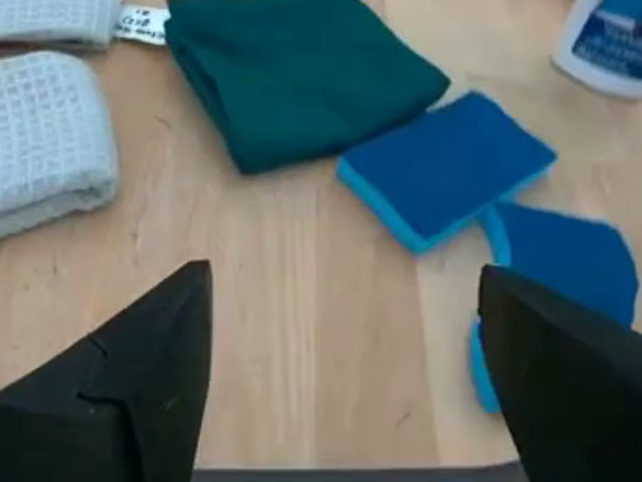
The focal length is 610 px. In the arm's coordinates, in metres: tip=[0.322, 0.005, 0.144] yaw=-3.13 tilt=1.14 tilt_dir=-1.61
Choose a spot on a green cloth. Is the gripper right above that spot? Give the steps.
Green cloth: pixel (310, 79)
Going straight down, the gripper lands at: (294, 474)
Offset right in the image: about 0.009 m
Offset up in the image: about 0.211 m
Image right, in the arm's axes = (cos(yaw), sin(yaw)) = (cos(-3.13), sin(-3.13)) = (-1.000, -0.012)
Image up, in the arm's axes = (-sin(yaw), cos(yaw)) = (0.012, -1.000)
Move = offset right * image right + offset up * image up = 0.009 * (-1.000, -0.012) + 0.211 * (0.012, -1.000) = (-0.006, -0.211) m
Target = tip + move = (0.322, 0.005) + (-0.006, -0.211) = (0.316, -0.206) m
Length of the move = sqrt((-0.006)^2 + (-0.211)^2) = 0.211 m
Lined up (within 0.02 m)? 0.211 >= 0.02, so no
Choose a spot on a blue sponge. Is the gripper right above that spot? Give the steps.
Blue sponge: pixel (454, 161)
Going straight down, the gripper lands at: (294, 474)
Offset right in the image: about 0.085 m
Offset up in the image: about 0.167 m
Image right, in the arm's axes = (cos(yaw), sin(yaw)) = (cos(-3.13), sin(-3.13)) = (-1.000, -0.012)
Image up, in the arm's axes = (-sin(yaw), cos(yaw)) = (0.012, -1.000)
Move = offset right * image right + offset up * image up = 0.085 * (-1.000, -0.012) + 0.167 * (0.012, -1.000) = (-0.083, -0.168) m
Target = tip + move = (0.322, 0.005) + (-0.083, -0.168) = (0.239, -0.163) m
Length of the move = sqrt((-0.083)^2 + (-0.168)^2) = 0.187 m
Lined up (within 0.02 m)? 0.187 >= 0.02, so no
